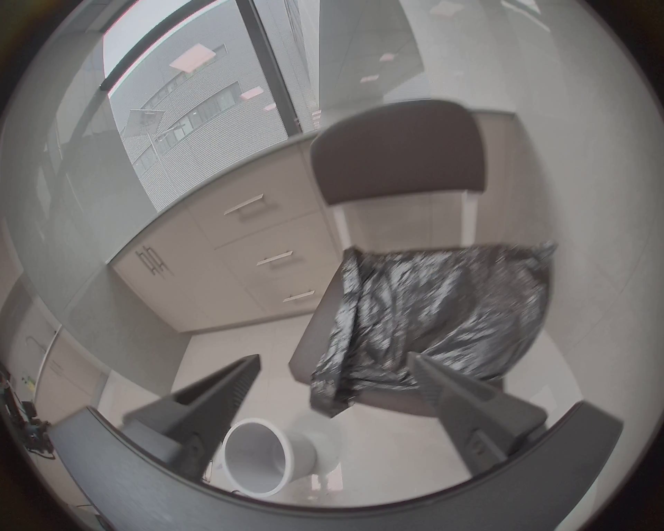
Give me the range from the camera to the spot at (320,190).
43.1 centimetres

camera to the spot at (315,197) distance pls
54.0 centimetres

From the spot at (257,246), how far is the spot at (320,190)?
34.1 centimetres

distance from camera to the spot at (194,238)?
58.2 centimetres

